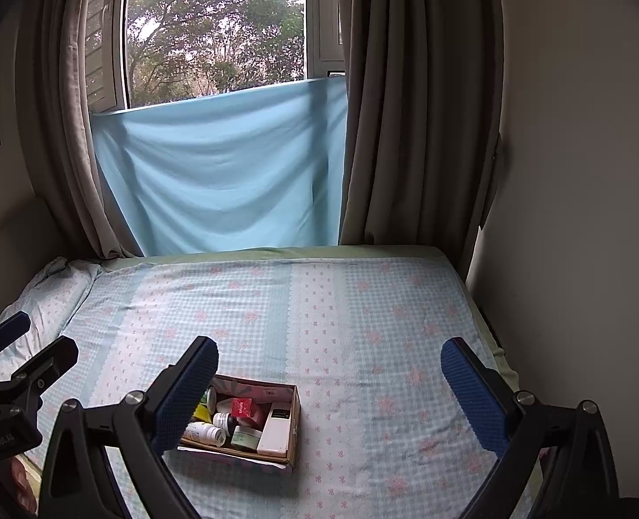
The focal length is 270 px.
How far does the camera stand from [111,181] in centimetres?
101.0

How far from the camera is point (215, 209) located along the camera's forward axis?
117.3cm

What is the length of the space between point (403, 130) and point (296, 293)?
65.8cm

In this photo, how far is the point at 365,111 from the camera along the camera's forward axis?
762 mm

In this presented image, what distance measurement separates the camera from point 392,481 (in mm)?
391

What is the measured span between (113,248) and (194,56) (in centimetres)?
95.2

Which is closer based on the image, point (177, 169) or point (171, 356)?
point (171, 356)

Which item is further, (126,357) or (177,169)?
(177,169)

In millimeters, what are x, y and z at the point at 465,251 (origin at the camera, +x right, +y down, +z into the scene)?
(602, -35, 997)

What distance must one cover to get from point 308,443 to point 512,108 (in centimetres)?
113.6

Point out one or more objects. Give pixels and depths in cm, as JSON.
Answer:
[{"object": "curtains", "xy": [419, 109], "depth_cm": 74.7}]

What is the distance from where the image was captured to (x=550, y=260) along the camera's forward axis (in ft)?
1.85

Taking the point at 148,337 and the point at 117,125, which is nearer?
the point at 148,337

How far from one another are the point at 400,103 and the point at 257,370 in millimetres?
894

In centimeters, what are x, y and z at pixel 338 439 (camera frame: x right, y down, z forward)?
(3.9, 38.7, 48.7)

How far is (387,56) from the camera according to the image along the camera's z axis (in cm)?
64.0

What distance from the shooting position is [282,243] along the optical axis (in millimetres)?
1290

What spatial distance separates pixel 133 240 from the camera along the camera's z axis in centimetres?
121.8
